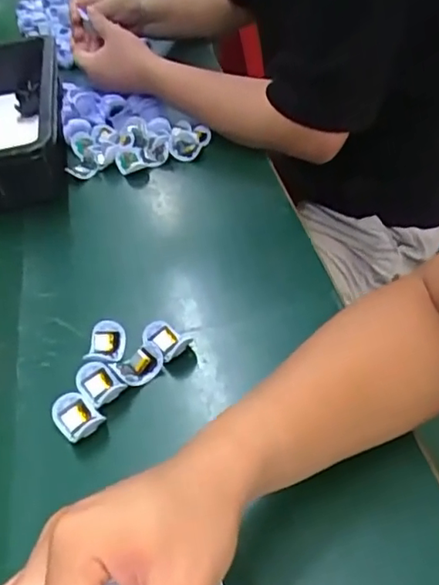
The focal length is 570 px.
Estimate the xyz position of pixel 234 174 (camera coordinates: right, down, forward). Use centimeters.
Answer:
(1.9, -14.5, 71.3)

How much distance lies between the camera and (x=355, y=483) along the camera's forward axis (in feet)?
1.214

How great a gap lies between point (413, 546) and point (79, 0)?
779mm

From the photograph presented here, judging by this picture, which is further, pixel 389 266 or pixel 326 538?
pixel 389 266

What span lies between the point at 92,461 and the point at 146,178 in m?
0.394

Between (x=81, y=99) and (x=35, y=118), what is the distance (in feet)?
0.374

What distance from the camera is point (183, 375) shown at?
0.490 metres

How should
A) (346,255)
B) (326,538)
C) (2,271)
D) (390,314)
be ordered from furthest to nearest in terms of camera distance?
1. (346,255)
2. (2,271)
3. (390,314)
4. (326,538)

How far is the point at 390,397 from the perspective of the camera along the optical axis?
14.71 inches

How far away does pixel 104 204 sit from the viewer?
690 millimetres

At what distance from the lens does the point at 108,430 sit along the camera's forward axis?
1.468ft

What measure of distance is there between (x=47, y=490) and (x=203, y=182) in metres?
0.413

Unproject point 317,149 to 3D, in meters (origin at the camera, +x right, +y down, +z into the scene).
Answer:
(0.119, -0.173, 0.697)

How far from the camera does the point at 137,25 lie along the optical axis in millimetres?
893

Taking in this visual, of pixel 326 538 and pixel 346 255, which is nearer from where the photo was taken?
pixel 326 538

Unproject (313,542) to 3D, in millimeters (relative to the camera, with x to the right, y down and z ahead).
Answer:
(60, 159, 353)

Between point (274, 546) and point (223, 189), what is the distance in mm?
443

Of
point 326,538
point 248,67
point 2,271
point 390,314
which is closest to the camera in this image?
point 326,538

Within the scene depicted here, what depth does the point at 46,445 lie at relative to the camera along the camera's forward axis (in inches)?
17.31

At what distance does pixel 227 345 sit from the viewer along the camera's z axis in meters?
0.493

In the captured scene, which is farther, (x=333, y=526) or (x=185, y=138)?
(x=185, y=138)

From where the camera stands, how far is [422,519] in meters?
0.359

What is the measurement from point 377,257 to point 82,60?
50.3 cm
